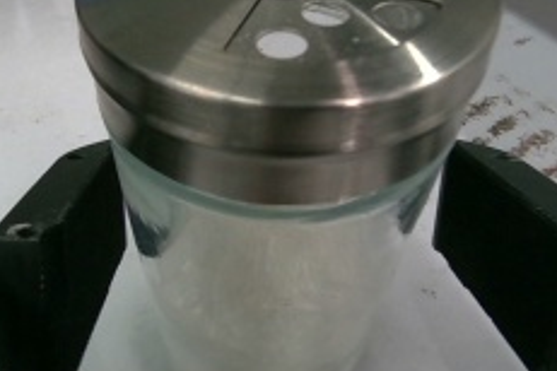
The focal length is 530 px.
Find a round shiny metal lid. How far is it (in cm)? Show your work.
Position in the image: (288, 20)
Endpoints: (85, 51), (488, 51)
Size in pixels = 488 - 85 = 403 px
Actual size ~ 4.0 cm
Depth = focal length * actual size / size in pixels = 530 * 4.0 / 403 = 5.3 cm
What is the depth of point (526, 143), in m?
0.183
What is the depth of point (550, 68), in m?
0.214
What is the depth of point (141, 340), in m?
0.135
